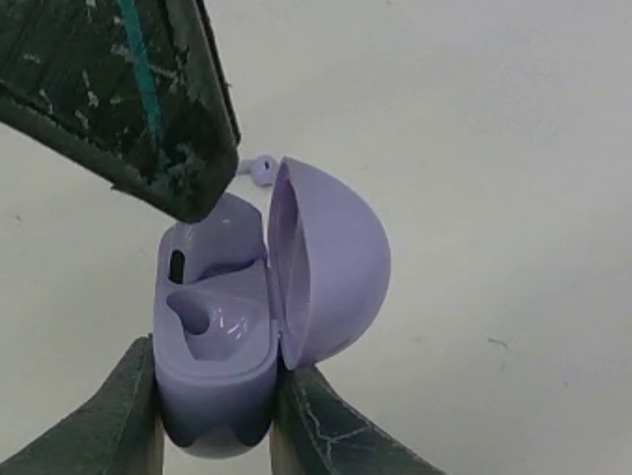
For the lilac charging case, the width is 0.046 metres.
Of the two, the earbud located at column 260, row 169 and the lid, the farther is the earbud.
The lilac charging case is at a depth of 0.119 metres.
